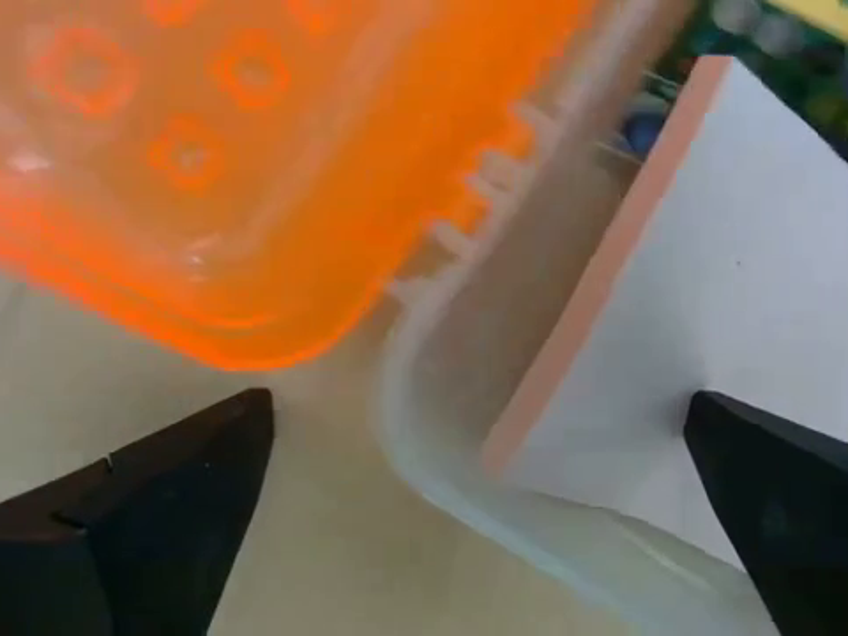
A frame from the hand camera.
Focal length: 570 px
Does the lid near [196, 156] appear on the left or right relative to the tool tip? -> Left, no doubt.
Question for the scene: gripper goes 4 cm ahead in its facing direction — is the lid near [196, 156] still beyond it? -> no
